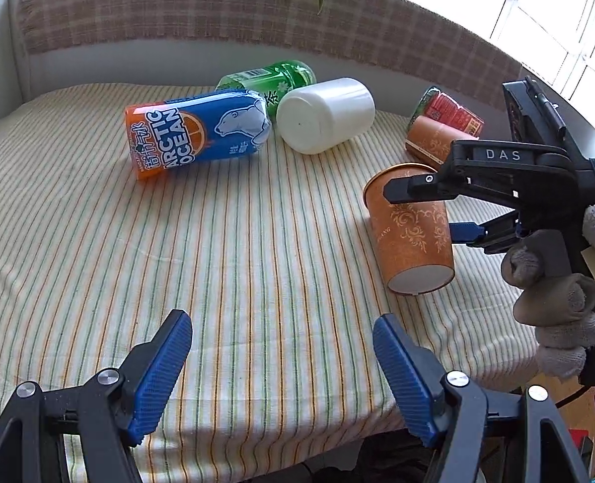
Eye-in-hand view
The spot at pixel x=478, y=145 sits 147 mm from the camera.
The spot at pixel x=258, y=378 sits 166 mm from the camera.
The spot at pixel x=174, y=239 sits 212 mm from the camera.
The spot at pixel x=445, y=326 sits 218 mm from the camera.
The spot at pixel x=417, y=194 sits 192 mm from the camera.
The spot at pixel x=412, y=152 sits 379 mm from the camera.
